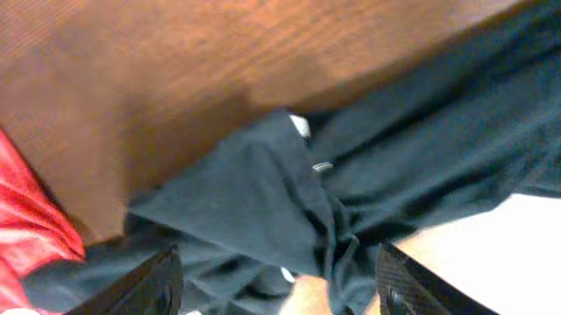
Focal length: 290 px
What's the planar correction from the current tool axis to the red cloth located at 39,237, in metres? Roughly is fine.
The gripper should go 0.21 metres to the left and 0.10 metres down.

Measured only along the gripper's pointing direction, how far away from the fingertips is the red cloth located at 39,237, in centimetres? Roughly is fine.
12 centimetres from the fingertips.

